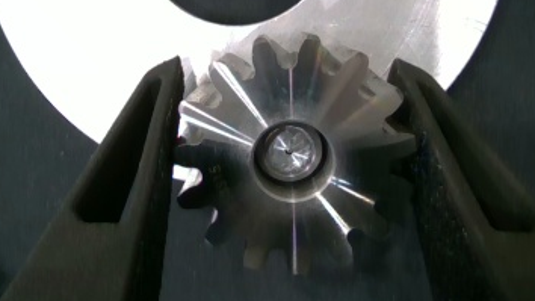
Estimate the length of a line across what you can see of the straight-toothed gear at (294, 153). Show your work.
True size: about 4.6 cm
Edges: (182, 142), (397, 164)
Size in pixels = sqrt((397 - 182)^2 + (164 - 142)^2) = 216 px
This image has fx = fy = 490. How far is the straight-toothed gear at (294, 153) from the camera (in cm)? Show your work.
Depth = focal length * true size / size in pixels = 490 * 4.6 / 216 = 10.4 cm
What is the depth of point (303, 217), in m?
0.101
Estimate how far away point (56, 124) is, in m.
0.136
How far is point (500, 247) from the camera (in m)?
0.074
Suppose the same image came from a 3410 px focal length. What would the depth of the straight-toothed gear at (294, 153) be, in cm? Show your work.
Depth = focal length * true size / size in pixels = 3410 * 4.6 / 216 = 72.6 cm
